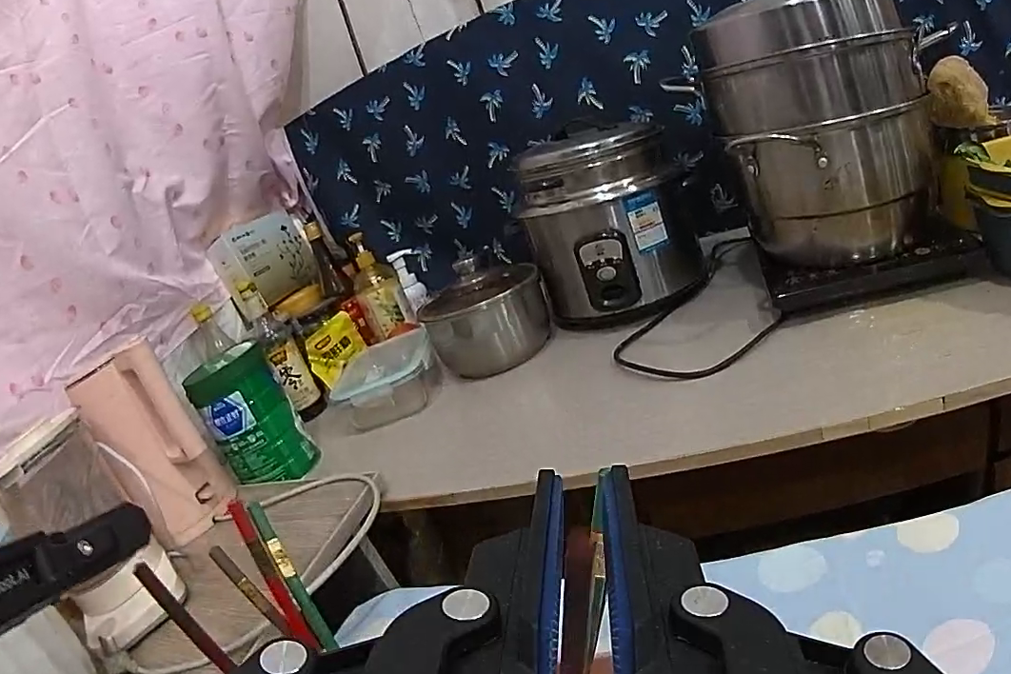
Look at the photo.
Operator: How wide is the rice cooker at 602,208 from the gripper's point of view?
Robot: 8.5 in.
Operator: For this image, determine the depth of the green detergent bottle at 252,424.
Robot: 25.9 in.
